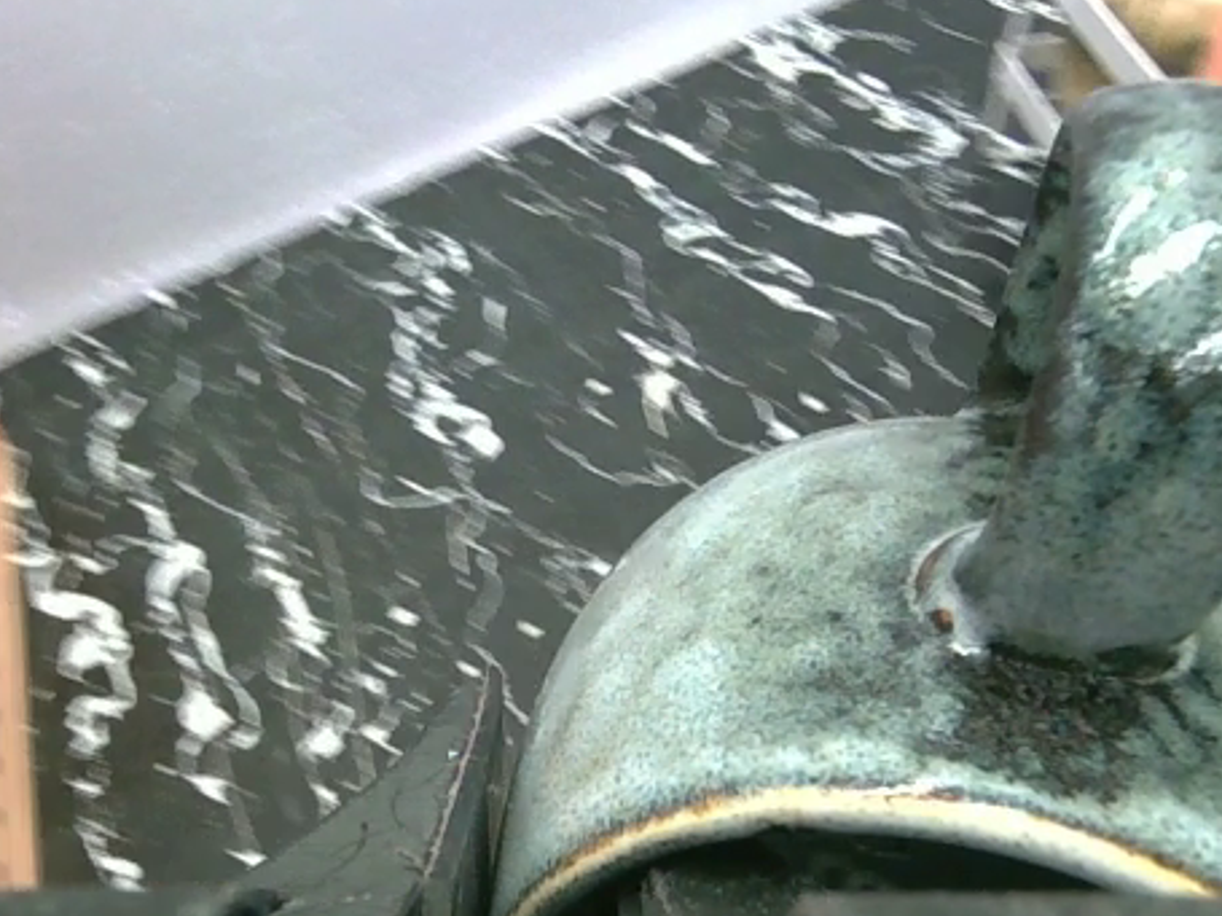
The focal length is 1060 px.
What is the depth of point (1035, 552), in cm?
7.6
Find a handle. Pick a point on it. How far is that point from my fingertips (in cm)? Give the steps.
Where the fingertips would meet: pixel (545, 721), depth ≈ 14.9 cm
Handle: pixel (1164, 310), depth ≈ 6.6 cm
Ahead = object depth − fingertip depth = 6.6 − 14.9 = -8.3 cm
Right of the fingertips ≈ 4.0 cm
Down from the fingertips ≈ -3.6 cm
Straight-line distance = √(ahead² + right² + down²) = √((-8.3)² + 4.0² + (-3.6)²) = 9.9 cm
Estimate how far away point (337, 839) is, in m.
0.09
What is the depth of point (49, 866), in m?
0.35
